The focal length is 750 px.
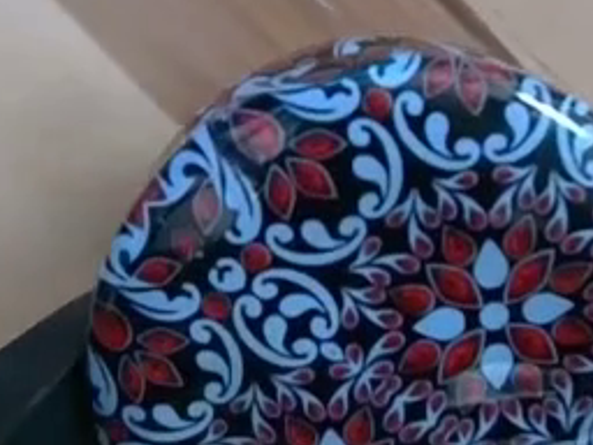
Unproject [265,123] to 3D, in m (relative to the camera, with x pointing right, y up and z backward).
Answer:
(-0.003, 0.009, -0.066)

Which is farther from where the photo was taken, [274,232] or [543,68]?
[543,68]

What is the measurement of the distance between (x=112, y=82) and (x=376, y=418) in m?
0.07

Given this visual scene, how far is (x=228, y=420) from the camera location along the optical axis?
74 mm

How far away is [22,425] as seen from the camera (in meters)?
0.06

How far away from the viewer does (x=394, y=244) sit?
6.9 cm

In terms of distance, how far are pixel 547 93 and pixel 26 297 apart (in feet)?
0.29

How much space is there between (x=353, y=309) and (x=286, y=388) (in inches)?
0.40

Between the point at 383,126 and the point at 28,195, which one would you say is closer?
the point at 383,126

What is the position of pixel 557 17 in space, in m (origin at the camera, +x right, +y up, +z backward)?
(0.038, 0.030, -0.106)

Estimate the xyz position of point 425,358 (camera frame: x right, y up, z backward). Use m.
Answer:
(0.012, -0.013, -0.072)

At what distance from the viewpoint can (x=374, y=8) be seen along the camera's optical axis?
0.11 meters

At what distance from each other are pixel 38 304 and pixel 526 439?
0.08 m

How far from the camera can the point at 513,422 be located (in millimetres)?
73

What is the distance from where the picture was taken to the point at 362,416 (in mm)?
74

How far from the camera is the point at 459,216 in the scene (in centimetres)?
6.8

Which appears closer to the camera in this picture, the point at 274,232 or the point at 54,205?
the point at 274,232

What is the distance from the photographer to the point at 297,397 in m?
0.07

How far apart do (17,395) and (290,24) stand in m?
0.06

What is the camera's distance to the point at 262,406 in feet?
0.24

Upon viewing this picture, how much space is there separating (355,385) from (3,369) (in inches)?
1.36
